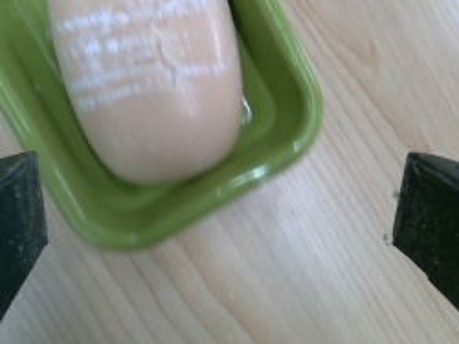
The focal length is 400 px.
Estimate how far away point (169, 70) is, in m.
0.121
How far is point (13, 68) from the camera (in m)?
0.130
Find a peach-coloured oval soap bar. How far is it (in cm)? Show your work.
Position in the image: (136, 2)
Endpoints: (61, 68), (233, 39)
Span in pixels = √((233 − 61)² + (68 − 39)²) = 174 px
Real span ≈ 5.4 cm
Depth = focal length × real span ÷ span in pixels = 400 × 5.4 ÷ 174 = 12.4 cm
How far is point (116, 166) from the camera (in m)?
0.130
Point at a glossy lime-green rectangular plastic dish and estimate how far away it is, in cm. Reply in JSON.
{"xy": [123, 216], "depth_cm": 13.9}
